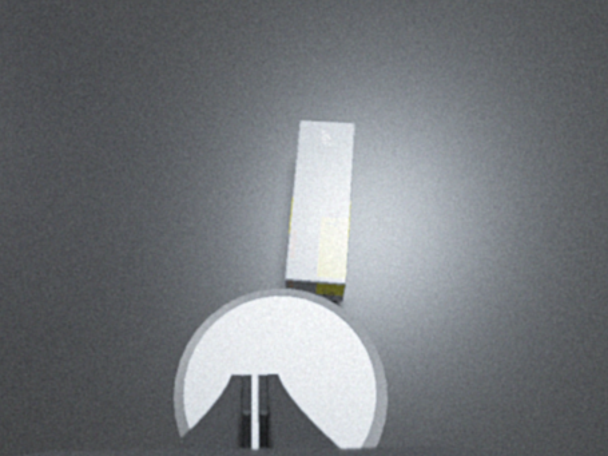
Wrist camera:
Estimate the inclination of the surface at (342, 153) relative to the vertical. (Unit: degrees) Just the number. 90
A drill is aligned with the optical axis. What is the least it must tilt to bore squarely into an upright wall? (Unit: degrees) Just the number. 67
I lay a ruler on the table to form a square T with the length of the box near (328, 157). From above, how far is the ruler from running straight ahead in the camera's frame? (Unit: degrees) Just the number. 86
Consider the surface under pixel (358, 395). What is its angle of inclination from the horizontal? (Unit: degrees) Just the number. 0
